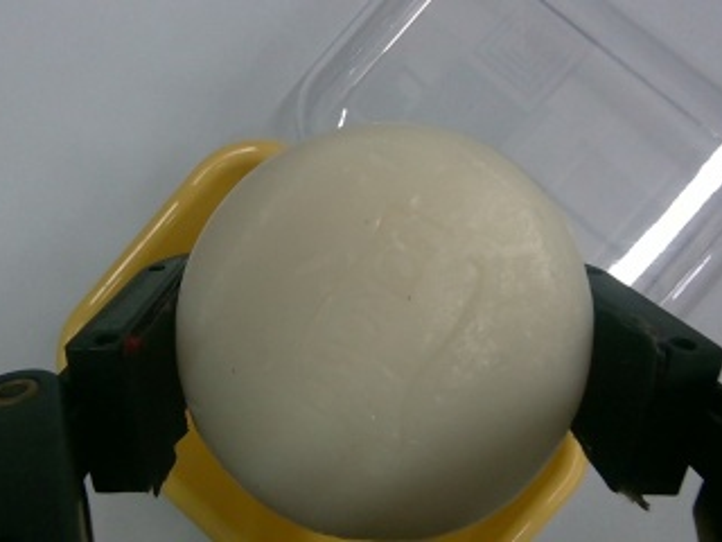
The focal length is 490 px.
depth at the yellow square container at [183, 222] - 13.4 cm.
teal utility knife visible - No.
pixel [80, 145] ↔ the smooth cream-white ball at [386, 328] distance - 15.4 cm.
